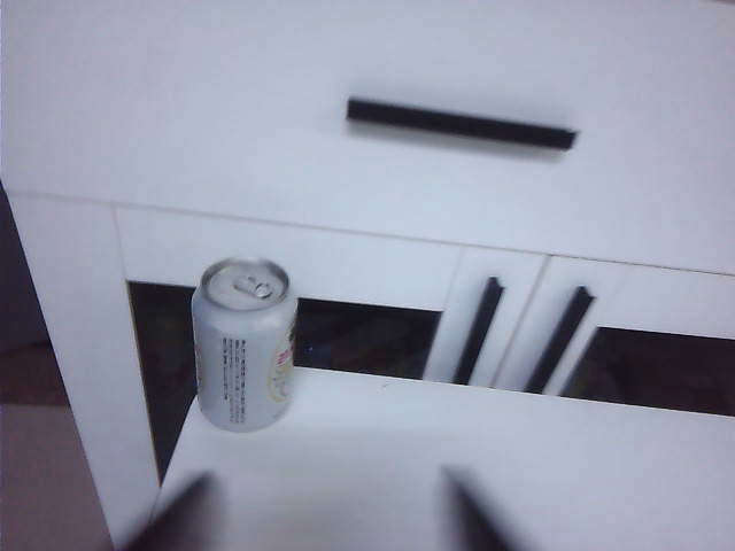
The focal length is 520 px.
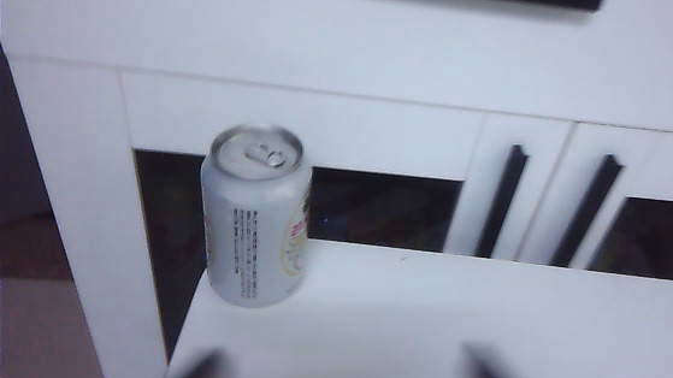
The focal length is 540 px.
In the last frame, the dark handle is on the right.
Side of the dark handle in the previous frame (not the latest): right.
